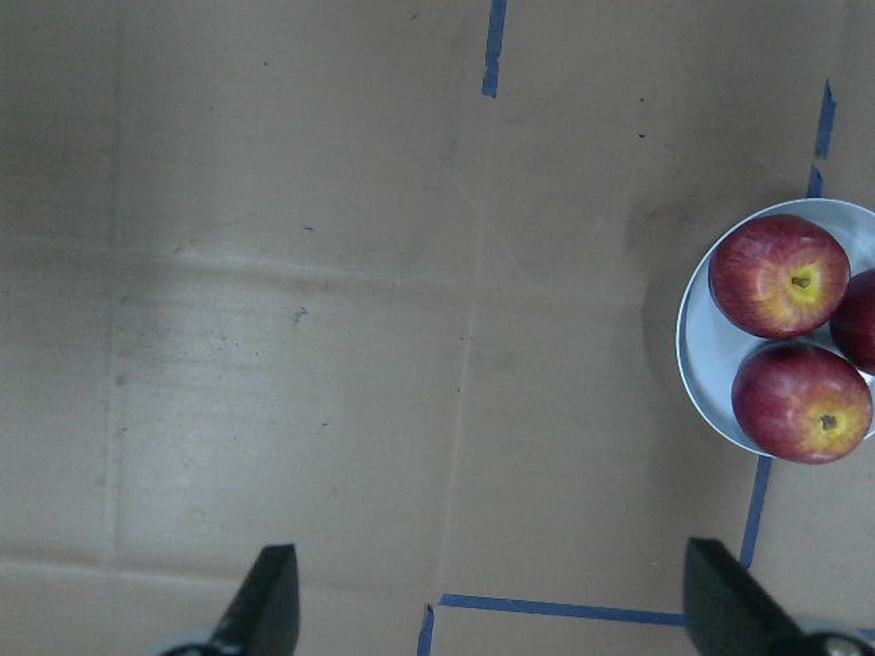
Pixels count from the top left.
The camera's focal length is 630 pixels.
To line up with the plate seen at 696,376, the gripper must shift right.
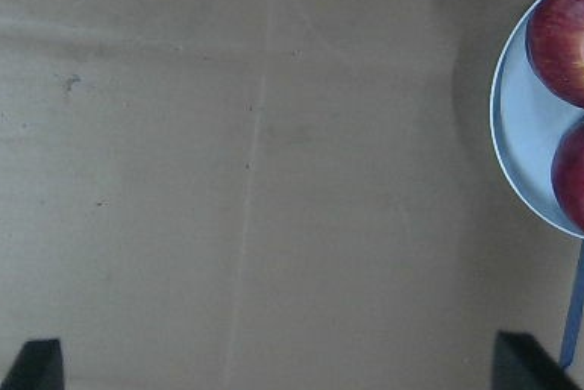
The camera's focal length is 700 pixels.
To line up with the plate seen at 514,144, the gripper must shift right.
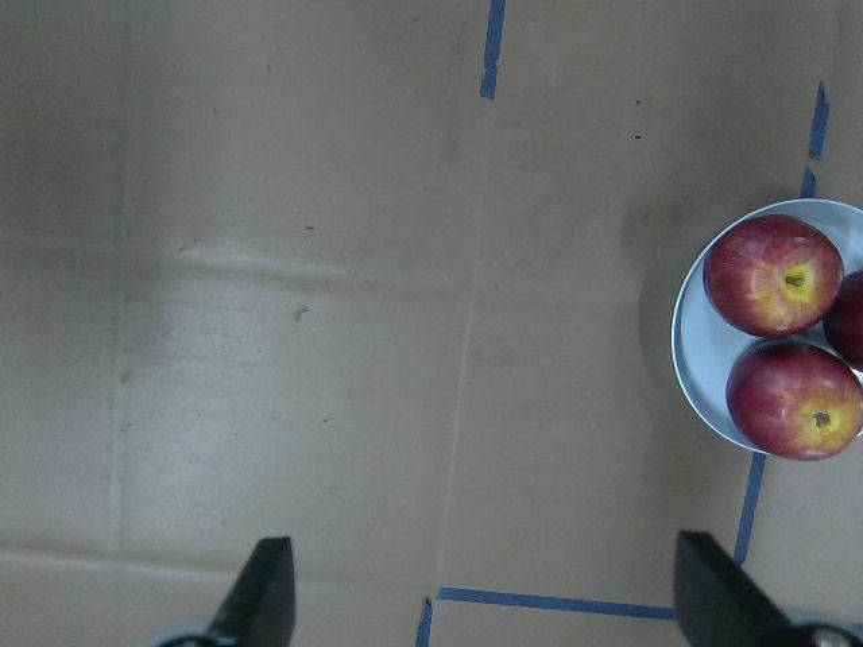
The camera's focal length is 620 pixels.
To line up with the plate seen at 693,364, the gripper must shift right.
